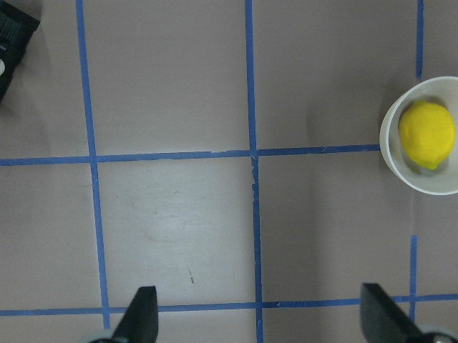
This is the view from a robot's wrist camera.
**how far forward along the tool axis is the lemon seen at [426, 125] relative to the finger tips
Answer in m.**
0.288

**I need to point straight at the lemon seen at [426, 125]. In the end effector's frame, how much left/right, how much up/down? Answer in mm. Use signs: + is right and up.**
242, 88

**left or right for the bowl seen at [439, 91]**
right

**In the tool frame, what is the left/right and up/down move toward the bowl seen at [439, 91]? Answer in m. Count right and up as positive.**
0.268, 0.135

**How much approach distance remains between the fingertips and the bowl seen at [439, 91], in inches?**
12.1

